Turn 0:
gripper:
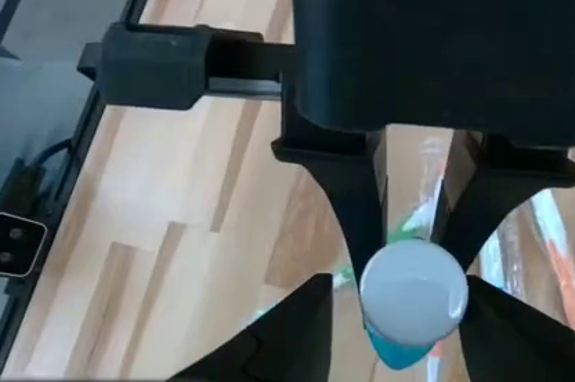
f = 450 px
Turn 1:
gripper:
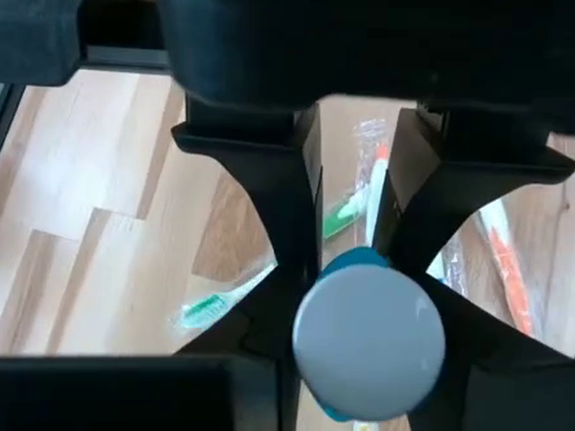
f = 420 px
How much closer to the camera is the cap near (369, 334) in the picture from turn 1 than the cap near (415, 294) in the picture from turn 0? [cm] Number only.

3

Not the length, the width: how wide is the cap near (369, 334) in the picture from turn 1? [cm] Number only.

2

